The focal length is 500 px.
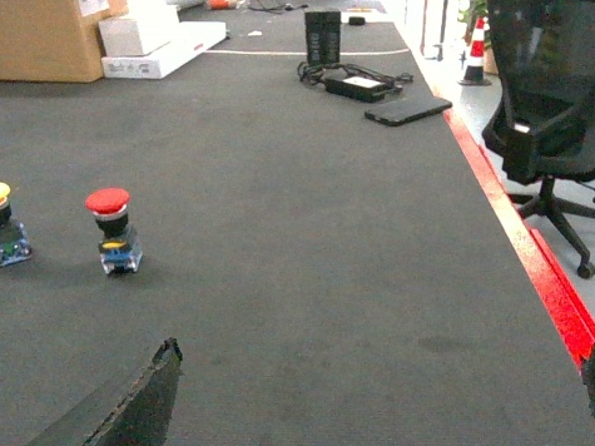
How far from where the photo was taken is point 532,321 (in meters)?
0.427

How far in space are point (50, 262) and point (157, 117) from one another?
1.620 feet

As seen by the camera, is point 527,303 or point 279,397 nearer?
point 279,397

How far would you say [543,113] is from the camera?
1.698 m

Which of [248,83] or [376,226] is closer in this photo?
[376,226]

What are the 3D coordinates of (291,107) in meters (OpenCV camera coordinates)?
(-0.011, -0.227, 0.998)

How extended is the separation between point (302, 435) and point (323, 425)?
0.016m

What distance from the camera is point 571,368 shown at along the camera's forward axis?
1.233ft

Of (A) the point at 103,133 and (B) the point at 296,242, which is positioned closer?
(B) the point at 296,242

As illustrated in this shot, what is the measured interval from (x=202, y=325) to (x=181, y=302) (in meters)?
0.040

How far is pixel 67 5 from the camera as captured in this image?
3.590 ft

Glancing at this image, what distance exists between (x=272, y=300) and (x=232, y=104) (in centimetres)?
64.2

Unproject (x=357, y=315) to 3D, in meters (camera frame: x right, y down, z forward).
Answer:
(0.053, 0.082, 0.442)

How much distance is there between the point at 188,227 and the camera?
1.939 ft

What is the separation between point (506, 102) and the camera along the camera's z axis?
1.768 m

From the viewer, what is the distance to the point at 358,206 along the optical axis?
632 mm

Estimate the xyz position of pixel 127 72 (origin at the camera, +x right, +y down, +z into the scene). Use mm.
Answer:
(-389, -347, 1198)

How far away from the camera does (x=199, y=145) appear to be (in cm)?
82.9

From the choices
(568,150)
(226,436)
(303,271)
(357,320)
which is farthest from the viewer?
(568,150)

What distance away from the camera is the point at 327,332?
42.4 cm

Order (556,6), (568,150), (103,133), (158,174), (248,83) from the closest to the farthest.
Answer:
(158,174) < (103,133) < (248,83) < (556,6) < (568,150)

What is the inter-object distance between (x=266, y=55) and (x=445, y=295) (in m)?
1.111

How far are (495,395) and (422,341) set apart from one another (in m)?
0.072
